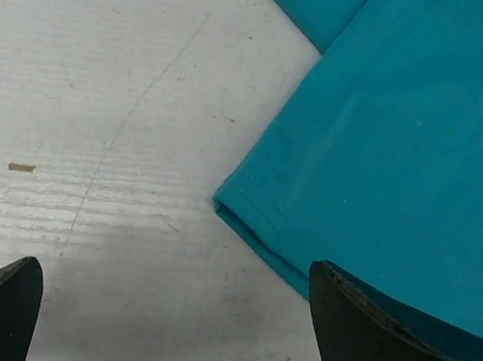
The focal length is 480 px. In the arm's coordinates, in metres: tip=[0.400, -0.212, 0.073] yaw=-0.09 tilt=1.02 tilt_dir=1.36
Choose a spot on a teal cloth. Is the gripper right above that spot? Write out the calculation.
Teal cloth: pixel (422, 164)
Going straight down, the gripper lands at: (157, 269)
Gap right in the picture: about 0.118 m
Gap up in the picture: about 0.048 m
Picture right, in the arm's axes = (cos(yaw), sin(yaw)) = (cos(-0.09), sin(-0.09)) = (0.996, -0.090)
Picture up, in the arm's axes = (-sin(yaw), cos(yaw)) = (0.090, 0.996)
Move = gap right * picture right + gap up * picture up = 0.118 * (0.996, -0.090) + 0.048 * (0.090, 0.996) = (0.122, 0.037) m
Goal = tip + move = (0.400, -0.212) + (0.122, 0.037) = (0.522, -0.175) m
Distance to move = sqrt(0.122^2 + 0.037^2) = 0.127 m
Lined up (within 0.02 m)? 0.127 >= 0.02, so no
